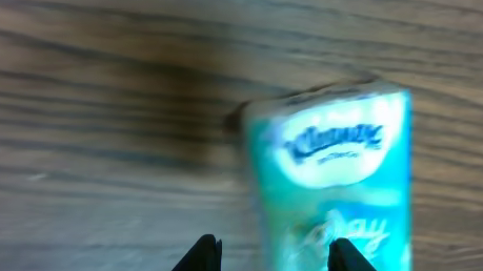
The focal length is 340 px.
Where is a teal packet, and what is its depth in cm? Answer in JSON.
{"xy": [327, 136], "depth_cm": 9.8}
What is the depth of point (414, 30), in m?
0.128
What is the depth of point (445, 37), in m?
0.132
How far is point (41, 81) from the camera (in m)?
0.102
